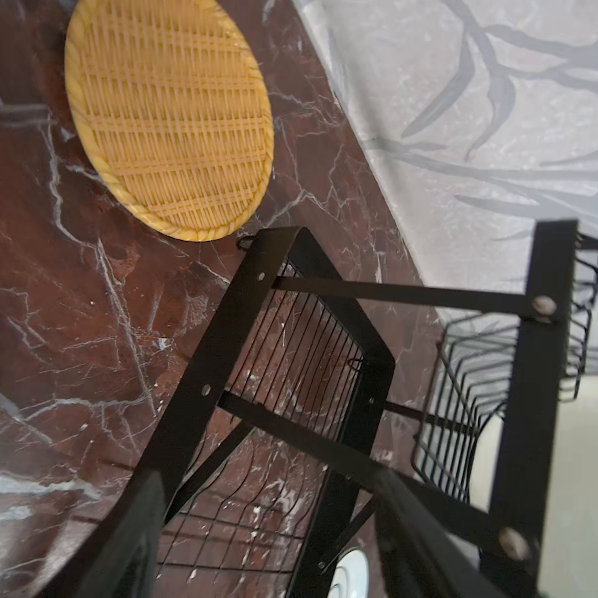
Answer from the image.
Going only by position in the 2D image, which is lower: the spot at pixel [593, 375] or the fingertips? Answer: the fingertips
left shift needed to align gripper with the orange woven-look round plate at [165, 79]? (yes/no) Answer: yes
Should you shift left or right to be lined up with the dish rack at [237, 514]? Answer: left
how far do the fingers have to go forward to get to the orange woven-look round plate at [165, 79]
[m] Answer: 0.239 m
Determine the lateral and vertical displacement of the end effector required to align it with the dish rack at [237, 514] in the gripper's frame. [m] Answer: left by 0.032 m, down by 0.272 m
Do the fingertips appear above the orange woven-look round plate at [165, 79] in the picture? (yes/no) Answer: no
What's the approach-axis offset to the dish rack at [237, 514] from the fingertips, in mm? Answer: 163 mm
